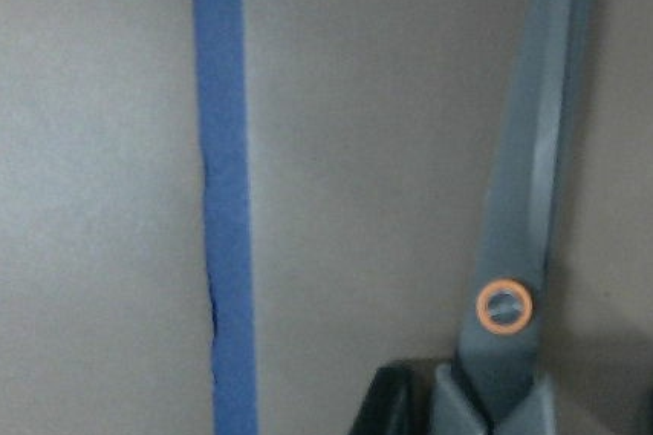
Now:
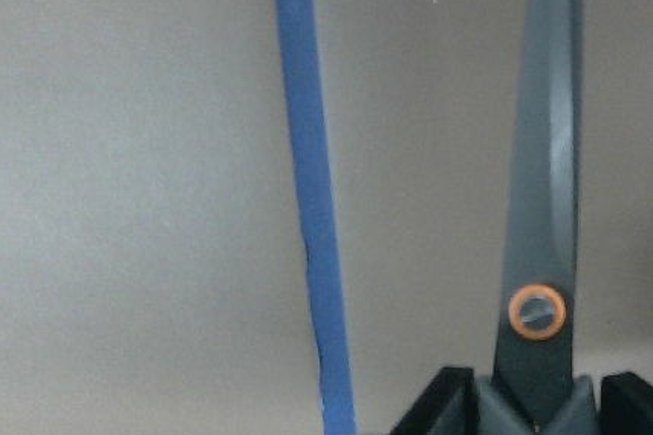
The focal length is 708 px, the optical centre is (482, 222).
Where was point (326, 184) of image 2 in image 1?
[248, 74]
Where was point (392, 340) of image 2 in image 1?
[322, 297]
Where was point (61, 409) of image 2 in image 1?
out of view
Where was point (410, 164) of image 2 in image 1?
[366, 54]
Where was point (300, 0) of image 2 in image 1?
out of view
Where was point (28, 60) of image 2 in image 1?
out of view
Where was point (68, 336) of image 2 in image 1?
out of view
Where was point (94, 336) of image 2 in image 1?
out of view
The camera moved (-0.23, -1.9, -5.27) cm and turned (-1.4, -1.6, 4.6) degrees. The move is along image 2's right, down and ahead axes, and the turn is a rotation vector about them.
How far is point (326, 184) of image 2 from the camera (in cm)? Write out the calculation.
In image 1: (248, 74)
Lens distortion: small
With the camera's turn undone = (248, 74) rotated by (1.4, 1.6, -4.6) degrees = (257, 76)
Disparity in y = 76 − 184 = -108 px
Pixels from centre = 76 − 222 = -146 px
Depth = (focal length × move down − pixels from centre × move ahead) ÷ disparity = (708 × (-1.9) − (-146) × (-5.27)) ÷ (-108) = (-1345.2 − 769.42) ÷ (-108) = -2114.62 ÷ (-108) = 19.6 cm
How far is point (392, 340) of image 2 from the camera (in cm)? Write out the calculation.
In image 1: (322, 297)
Lens distortion: small
With the camera's turn undone = (322, 297) rotated by (1.4, 1.6, -4.6) degrees = (349, 291)
Disparity in y = 291 − 340 = -49 px
Pixels from centre = 291 − 222 = 69 px
Depth = (focal length × move down − pixels from centre × move ahead) ÷ disparity = (708 × (-1.9) − 69 × (-5.27)) ÷ (-49) = (-1345.2 − (-363.63)) ÷ (-49) = -981.57 ÷ (-49) = 20.0 cm
